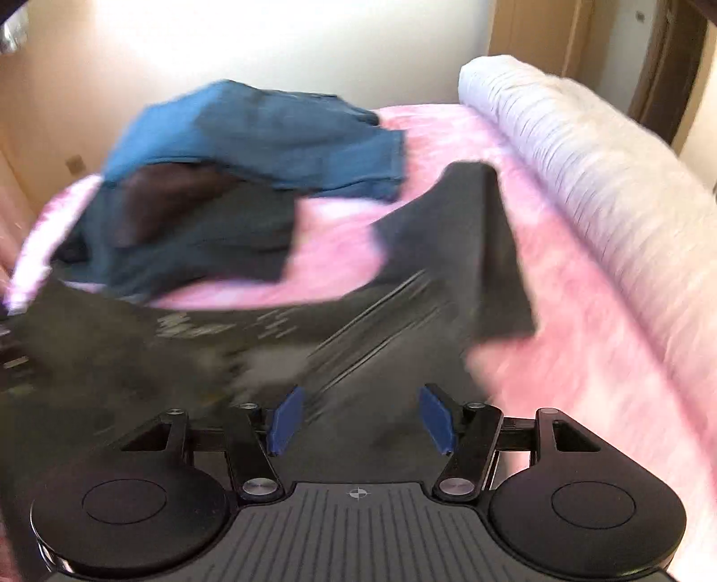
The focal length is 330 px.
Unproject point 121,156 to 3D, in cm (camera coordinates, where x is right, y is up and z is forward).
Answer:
(-37.4, 25.7, 40.8)

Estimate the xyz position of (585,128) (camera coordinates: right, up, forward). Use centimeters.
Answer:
(35.9, 28.6, 36.1)

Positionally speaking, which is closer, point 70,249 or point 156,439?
point 156,439

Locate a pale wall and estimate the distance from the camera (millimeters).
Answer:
(269, 40), 1024 millimeters

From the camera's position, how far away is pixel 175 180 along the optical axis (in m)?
0.336

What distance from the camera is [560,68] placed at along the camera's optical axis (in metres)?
1.267

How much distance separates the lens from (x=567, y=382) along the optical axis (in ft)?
0.955

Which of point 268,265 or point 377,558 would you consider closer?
point 377,558

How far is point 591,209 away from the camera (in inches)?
14.20

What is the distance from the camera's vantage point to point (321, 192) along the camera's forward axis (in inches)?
17.16

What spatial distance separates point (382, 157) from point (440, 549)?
0.492 meters

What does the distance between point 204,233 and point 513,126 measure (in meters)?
0.520

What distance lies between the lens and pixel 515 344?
0.315 meters

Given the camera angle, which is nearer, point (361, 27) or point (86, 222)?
point (86, 222)

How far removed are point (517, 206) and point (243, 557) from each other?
1.710 ft

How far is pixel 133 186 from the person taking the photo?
1.039 feet

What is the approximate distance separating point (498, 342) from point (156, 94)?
5.070 ft

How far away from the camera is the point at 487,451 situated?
7.2cm
